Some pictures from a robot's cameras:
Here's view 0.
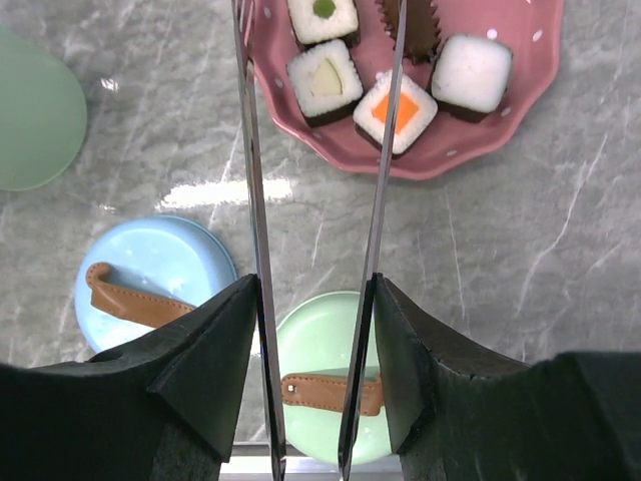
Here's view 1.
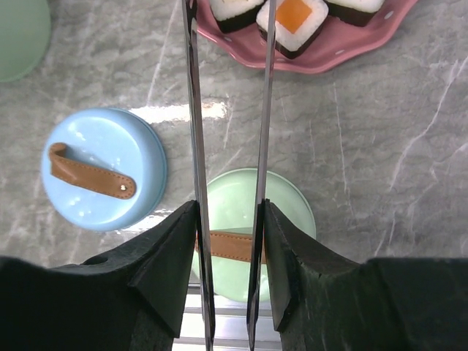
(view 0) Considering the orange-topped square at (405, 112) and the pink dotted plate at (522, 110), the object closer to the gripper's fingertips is the orange-topped square.
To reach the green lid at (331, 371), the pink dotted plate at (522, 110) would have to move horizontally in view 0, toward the left.
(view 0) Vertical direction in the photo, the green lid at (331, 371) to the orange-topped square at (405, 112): up.
